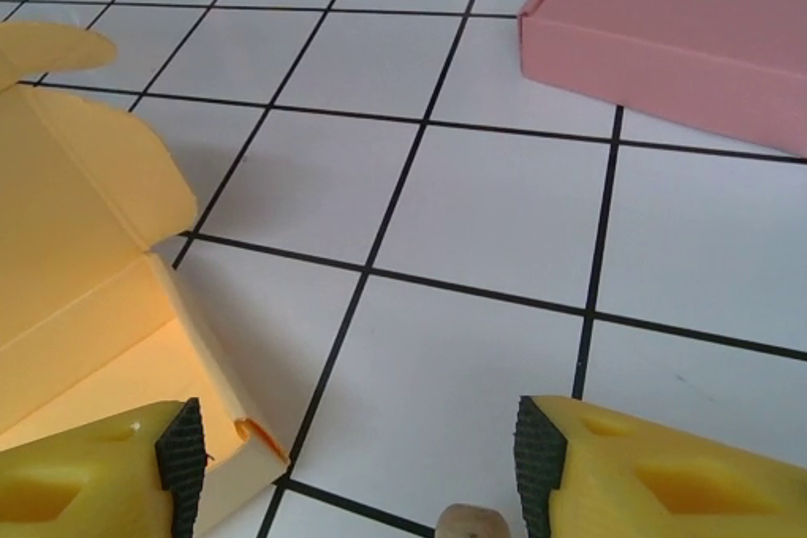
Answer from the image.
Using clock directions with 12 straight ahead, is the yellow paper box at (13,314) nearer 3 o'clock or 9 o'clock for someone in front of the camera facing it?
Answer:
3 o'clock
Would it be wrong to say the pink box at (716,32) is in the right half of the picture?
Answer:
no
